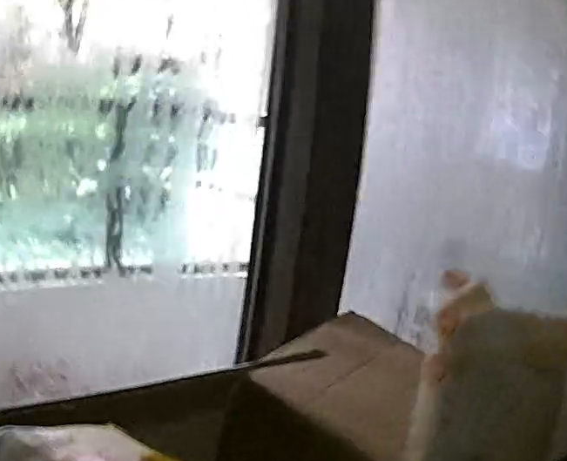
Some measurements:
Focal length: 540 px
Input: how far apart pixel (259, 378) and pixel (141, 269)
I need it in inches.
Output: about 5.4 in
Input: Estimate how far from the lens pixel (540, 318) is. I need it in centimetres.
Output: about 16.6 cm
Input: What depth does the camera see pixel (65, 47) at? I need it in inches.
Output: about 14.4 in
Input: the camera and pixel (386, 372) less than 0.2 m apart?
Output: nope
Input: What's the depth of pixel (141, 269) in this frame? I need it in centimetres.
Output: about 44.4 cm
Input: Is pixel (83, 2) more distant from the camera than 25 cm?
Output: yep
